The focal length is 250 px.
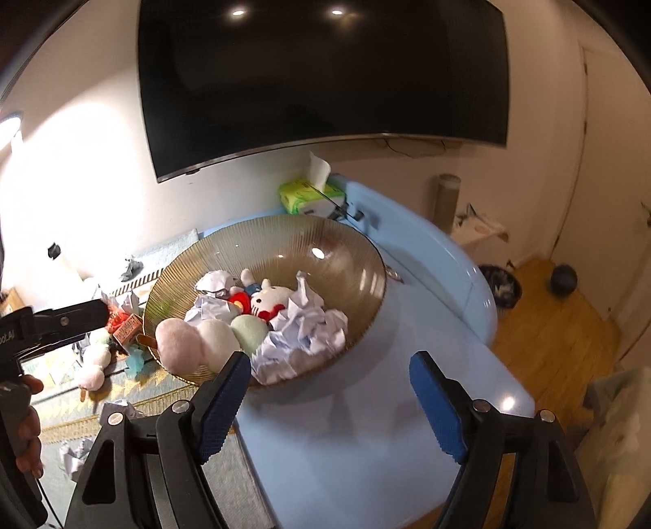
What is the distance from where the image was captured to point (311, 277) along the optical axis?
33.4 cm

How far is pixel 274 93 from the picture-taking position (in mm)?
304

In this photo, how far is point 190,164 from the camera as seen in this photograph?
32.0 cm

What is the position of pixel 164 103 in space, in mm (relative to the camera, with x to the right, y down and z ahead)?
(-246, -276, 237)

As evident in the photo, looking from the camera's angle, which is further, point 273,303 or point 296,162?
point 296,162

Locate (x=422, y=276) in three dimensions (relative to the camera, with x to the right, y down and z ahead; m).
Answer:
(0.131, -0.016, 0.335)

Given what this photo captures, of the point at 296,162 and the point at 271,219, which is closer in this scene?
the point at 271,219

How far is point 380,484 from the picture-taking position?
0.158 meters

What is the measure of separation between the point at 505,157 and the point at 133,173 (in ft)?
4.060

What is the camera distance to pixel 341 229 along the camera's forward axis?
1.050 feet

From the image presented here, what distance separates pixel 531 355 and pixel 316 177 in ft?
4.345

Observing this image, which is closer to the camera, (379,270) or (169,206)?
(379,270)

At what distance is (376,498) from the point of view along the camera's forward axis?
0.487ft

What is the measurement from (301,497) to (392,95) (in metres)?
0.614

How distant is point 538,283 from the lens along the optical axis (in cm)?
134.8

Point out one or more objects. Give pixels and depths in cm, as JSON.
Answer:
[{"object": "bowl", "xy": [366, 261], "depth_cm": 27.9}]

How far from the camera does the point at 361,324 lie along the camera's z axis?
20.7 cm

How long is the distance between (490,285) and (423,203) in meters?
0.680
